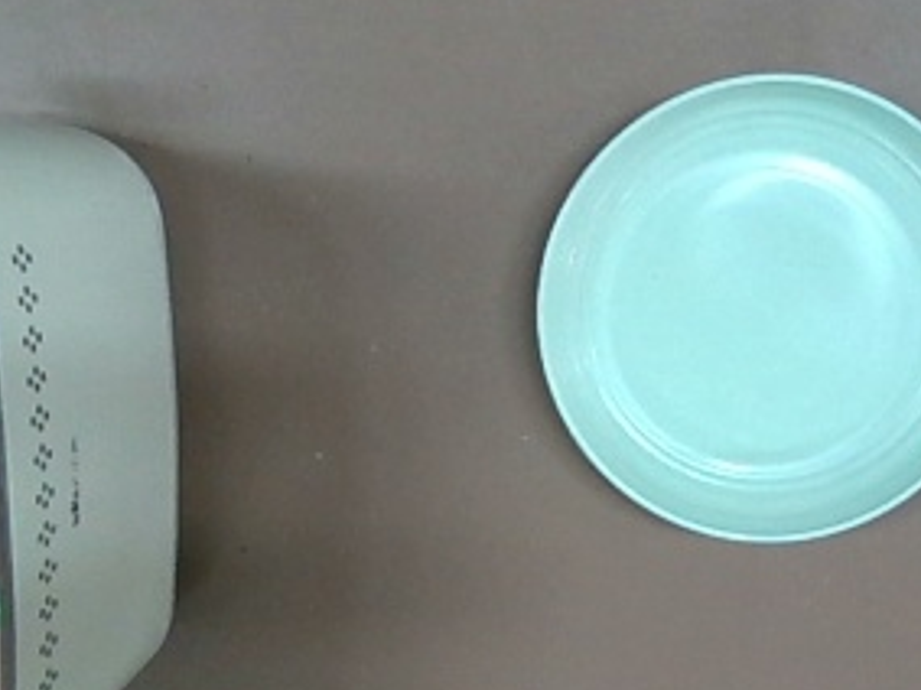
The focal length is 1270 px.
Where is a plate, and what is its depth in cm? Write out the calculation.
Pixel: (772, 281)
Edges: (772, 76), (772, 541)
Size in pixels = 541 - 76 = 465 px
Real size ≈ 19.9 cm
Depth = focal length × real size / size in pixels = 1270 × 19.9 / 465 = 54.4 cm
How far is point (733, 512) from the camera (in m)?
0.554
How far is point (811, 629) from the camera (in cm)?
57.9
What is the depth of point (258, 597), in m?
0.577
